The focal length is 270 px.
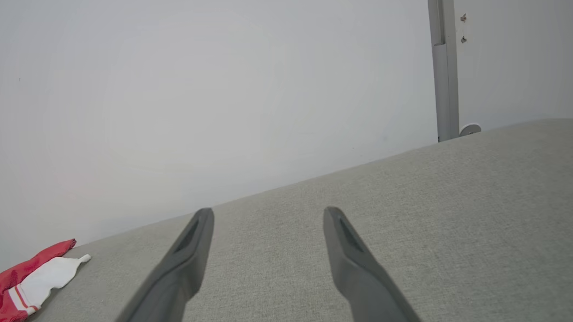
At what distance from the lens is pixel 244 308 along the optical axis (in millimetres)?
254

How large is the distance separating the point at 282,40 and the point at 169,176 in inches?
14.43

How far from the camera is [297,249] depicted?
0.969ft

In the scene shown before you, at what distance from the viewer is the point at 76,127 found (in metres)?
0.526

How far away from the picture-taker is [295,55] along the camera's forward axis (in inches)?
18.58

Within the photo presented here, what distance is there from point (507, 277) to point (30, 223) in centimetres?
97.2

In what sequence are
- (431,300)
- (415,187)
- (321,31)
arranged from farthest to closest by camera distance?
1. (321,31)
2. (415,187)
3. (431,300)

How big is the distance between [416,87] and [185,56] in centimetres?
41.5

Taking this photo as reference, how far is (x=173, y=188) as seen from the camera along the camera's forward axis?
1.933 feet

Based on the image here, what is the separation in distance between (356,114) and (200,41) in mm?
310

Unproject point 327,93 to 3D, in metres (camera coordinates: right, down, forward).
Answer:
(0.073, -0.122, 0.502)

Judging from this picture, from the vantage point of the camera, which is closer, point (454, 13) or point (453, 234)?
point (453, 234)

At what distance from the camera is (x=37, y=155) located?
1.820 ft

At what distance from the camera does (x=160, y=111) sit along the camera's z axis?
51.1 cm

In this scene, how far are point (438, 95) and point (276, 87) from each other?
29.7cm

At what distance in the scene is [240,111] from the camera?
0.513m

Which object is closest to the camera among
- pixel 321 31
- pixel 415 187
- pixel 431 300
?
pixel 431 300

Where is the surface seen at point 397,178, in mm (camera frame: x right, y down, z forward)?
(135, 22, 343)

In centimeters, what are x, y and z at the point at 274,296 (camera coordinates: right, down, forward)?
(-1.2, 13.1, 25.6)

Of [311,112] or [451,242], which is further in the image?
[311,112]

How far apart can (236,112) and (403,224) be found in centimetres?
35.5

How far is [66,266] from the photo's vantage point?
453 millimetres
